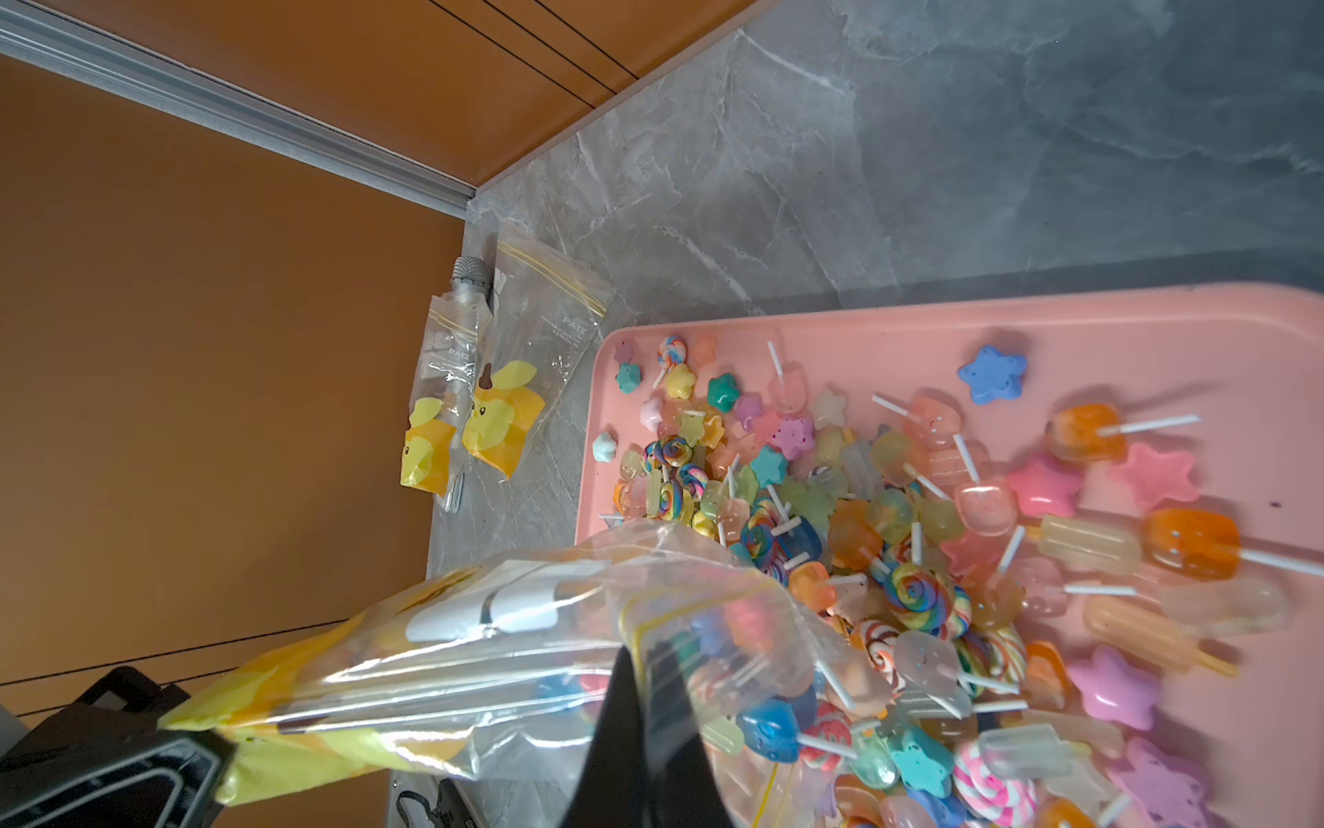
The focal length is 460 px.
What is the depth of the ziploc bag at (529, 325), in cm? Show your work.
Physical span: about 19.8 cm
Edges: (475, 455), (561, 253)
Span in pixels = sqrt((561 - 475)^2 + (455 - 253)^2) = 220 px
Depth = focal length * physical span / span in pixels = 460 * 19.8 / 220 = 41.4 cm
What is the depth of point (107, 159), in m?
0.50
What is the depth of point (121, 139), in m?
0.50
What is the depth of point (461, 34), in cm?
43.1
